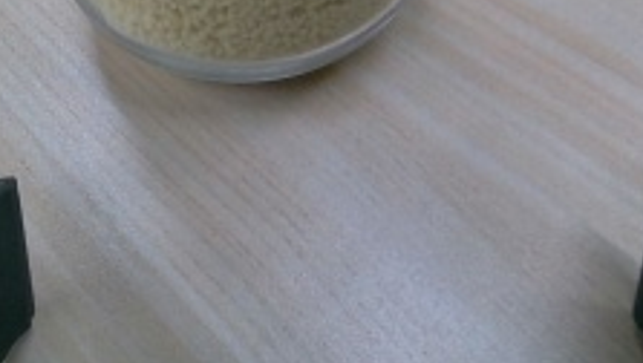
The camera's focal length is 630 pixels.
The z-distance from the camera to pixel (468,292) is 0.107 metres.
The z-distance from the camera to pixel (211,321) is 0.102 metres.
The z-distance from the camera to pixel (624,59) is 0.131 metres.
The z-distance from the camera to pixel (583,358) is 0.104 metres.
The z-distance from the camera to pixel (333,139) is 0.119 metres.
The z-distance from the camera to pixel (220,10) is 0.098 metres.
